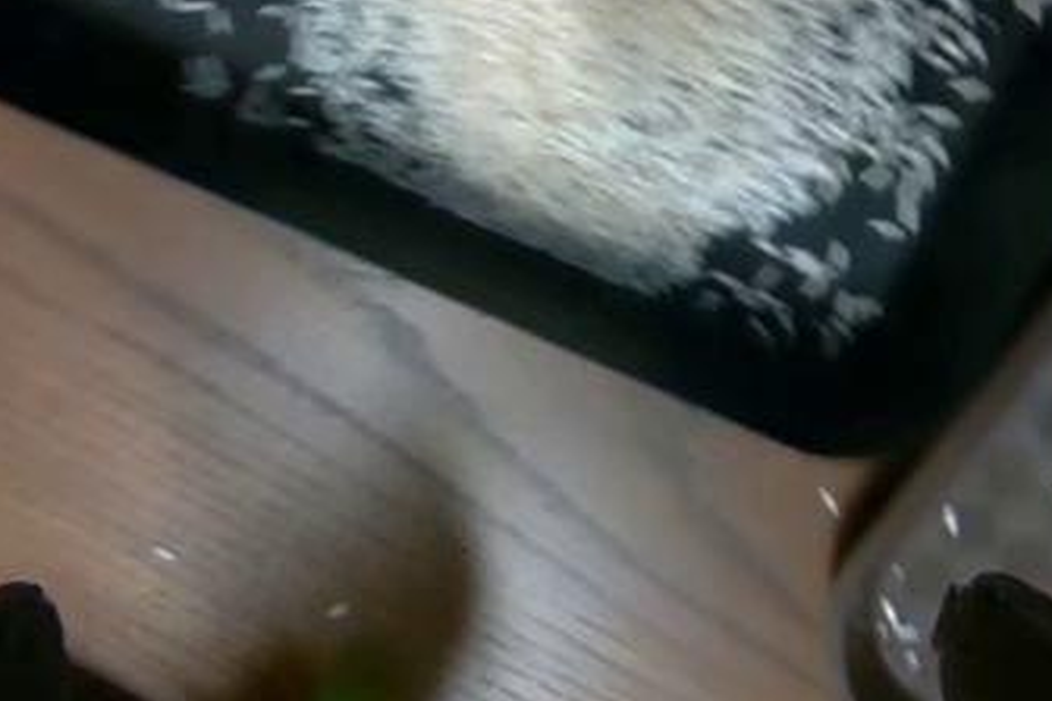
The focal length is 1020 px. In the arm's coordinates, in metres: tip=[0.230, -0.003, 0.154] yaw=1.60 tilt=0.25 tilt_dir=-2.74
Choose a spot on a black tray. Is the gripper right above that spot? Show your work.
Black tray: at (17, 36)
Going straight down, the gripper lands at: (553, 274)
Gap right in the image ≈ -0.135 m
Gap up in the image ≈ 0.056 m
Image right, in the arm's axes = (cos(yaw), sin(yaw)) = (cos(1.60), sin(1.60)) = (-0.029, 1.000)
Image up, in the arm's axes = (-sin(yaw), cos(yaw)) = (-1.000, -0.029)
Move = gap right * image right + gap up * image up = -0.135 * (-0.029, 1.000) + 0.056 * (-1.000, -0.029) = (-0.052, -0.137) m
Target = tip + move = (0.230, -0.003) + (-0.052, -0.137) = (0.178, -0.140) m
Length of the move = sqrt((-0.052)^2 + (-0.137)^2) = 0.147 m
Lined up (within 0.02 m)? 0.147 >= 0.02, so no
